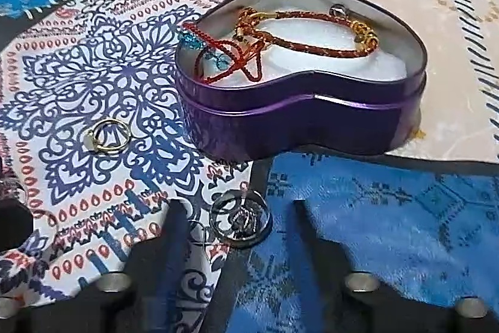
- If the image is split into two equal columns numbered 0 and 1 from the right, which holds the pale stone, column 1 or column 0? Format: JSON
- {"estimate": "column 1"}
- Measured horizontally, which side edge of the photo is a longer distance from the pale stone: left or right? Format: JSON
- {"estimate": "right"}
